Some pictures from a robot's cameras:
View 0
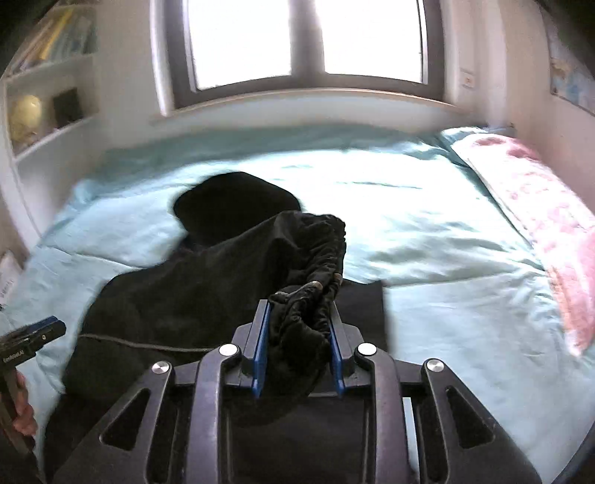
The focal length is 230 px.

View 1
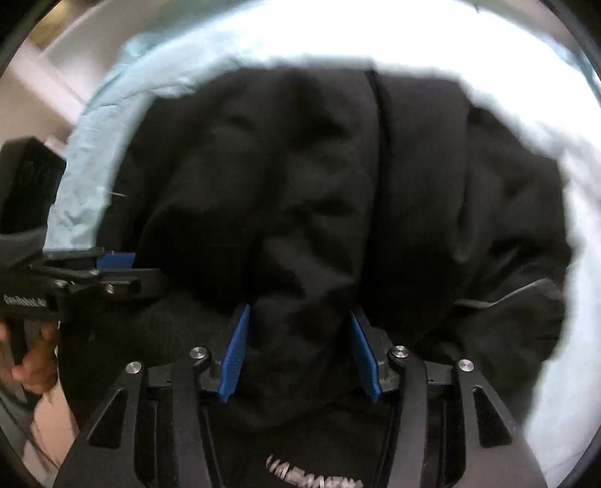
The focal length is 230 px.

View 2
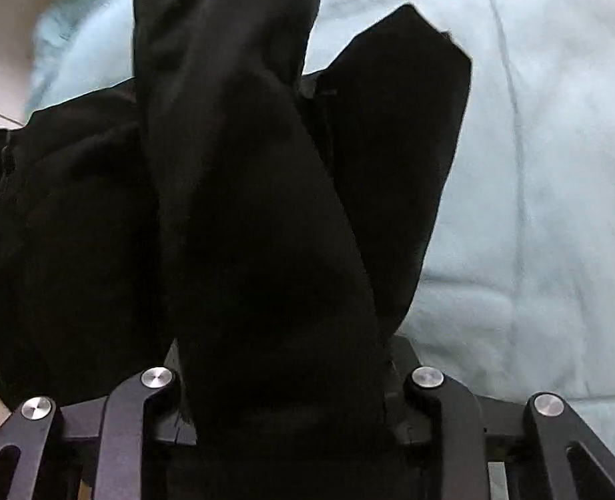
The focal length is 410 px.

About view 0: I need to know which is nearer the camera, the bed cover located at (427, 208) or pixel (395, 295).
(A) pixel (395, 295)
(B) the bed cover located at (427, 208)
(A)
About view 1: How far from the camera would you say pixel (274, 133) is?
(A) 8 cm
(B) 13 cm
(B)
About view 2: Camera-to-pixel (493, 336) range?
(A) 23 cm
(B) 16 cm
(A)
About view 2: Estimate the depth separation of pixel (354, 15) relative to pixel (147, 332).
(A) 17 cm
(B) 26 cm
(A)
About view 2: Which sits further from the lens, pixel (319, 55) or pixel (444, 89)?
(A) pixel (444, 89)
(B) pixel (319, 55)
(B)
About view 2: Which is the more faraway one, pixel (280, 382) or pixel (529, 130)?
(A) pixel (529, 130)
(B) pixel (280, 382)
(A)
